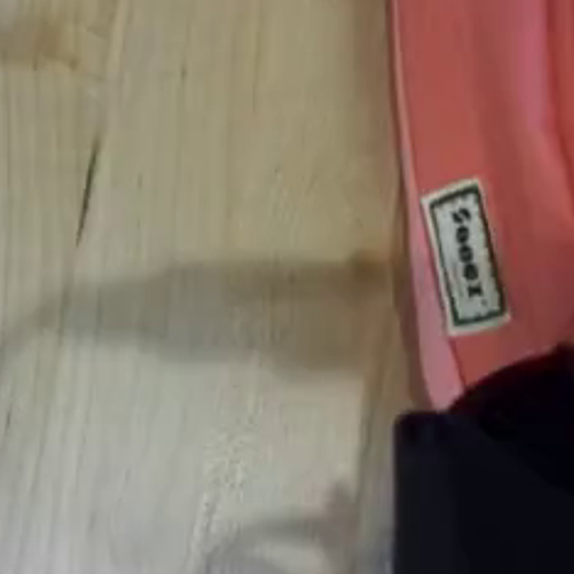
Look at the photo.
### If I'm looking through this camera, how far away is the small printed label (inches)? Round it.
9 inches

